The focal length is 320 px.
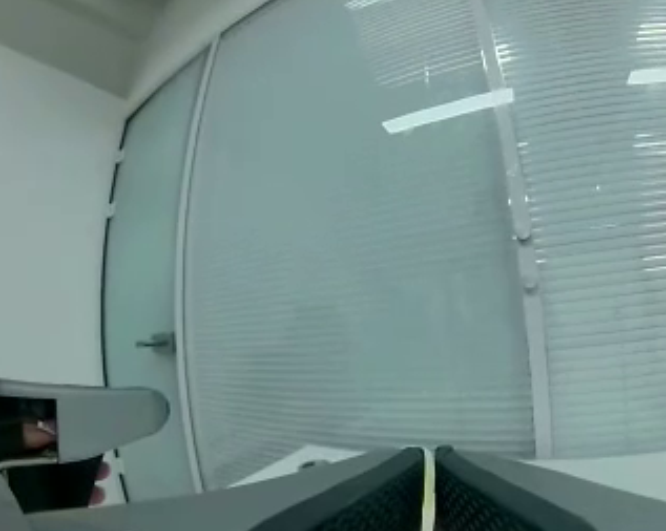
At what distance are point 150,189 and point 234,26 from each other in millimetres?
763

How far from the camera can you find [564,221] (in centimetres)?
45.7

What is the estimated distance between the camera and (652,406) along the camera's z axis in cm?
32.1

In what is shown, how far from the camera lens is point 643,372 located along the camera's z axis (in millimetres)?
341

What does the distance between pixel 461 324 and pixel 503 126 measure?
0.408m

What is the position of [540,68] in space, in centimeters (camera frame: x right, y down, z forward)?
(40.3, -43.1, 51.0)

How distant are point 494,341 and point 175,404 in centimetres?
102.4

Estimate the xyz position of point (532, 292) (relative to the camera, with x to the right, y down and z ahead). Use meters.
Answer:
(0.344, 0.046, 0.476)

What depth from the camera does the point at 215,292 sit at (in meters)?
0.969

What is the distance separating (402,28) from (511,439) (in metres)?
1.014

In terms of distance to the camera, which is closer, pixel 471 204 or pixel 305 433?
pixel 471 204

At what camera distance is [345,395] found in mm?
679

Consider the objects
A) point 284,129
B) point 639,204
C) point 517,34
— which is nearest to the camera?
point 639,204

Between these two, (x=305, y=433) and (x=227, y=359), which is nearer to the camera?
(x=305, y=433)

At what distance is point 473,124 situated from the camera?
586 millimetres

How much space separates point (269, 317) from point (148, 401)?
64.9 centimetres

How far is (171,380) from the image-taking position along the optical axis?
1045 millimetres

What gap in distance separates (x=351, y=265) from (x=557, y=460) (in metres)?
0.555

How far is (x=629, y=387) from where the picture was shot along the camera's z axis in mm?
352

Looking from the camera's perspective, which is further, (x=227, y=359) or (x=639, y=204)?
(x=227, y=359)

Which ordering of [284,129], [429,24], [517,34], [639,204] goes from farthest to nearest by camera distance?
1. [284,129]
2. [429,24]
3. [517,34]
4. [639,204]

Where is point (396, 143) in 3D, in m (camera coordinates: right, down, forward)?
(0.131, -0.277, 0.687)

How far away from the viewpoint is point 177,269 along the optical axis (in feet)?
3.522
